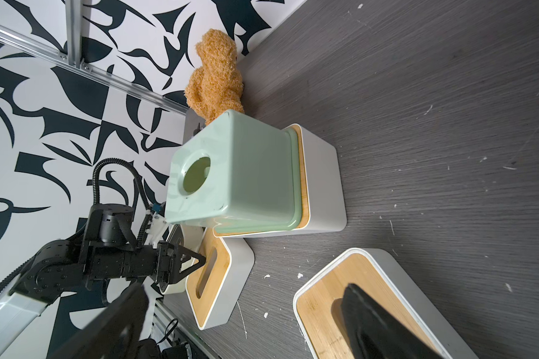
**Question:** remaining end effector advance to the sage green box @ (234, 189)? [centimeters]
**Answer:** 11.1 centimeters.

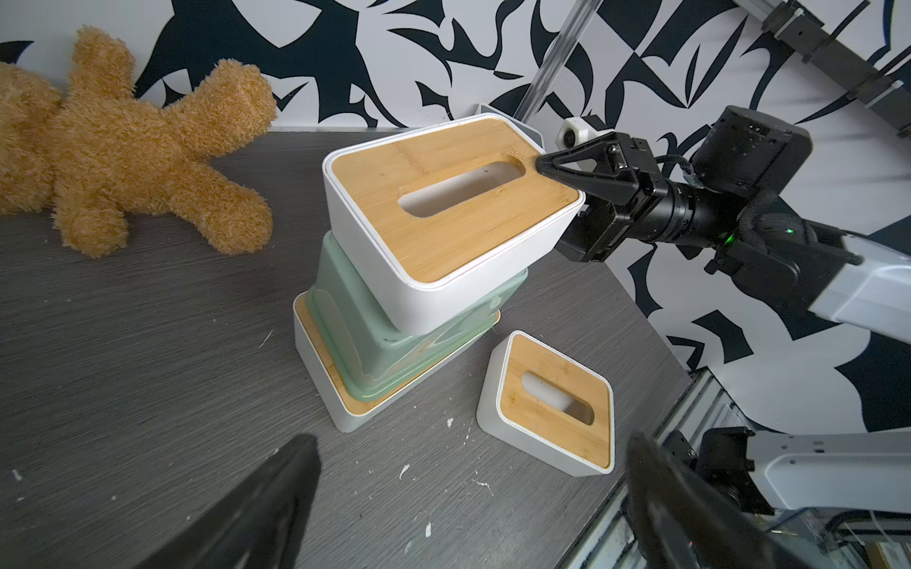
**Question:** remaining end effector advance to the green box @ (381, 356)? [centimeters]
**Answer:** 12.1 centimeters.

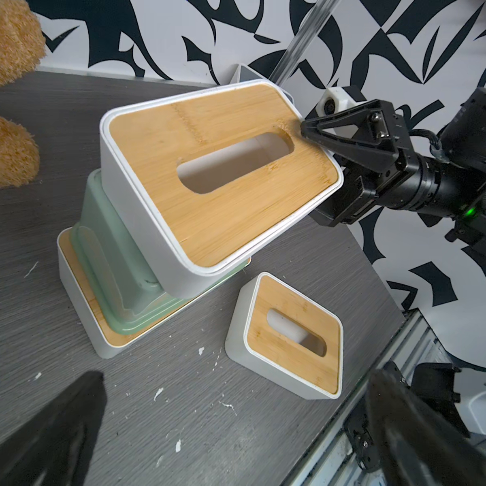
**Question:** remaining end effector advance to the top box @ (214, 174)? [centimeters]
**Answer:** 13.7 centimeters.

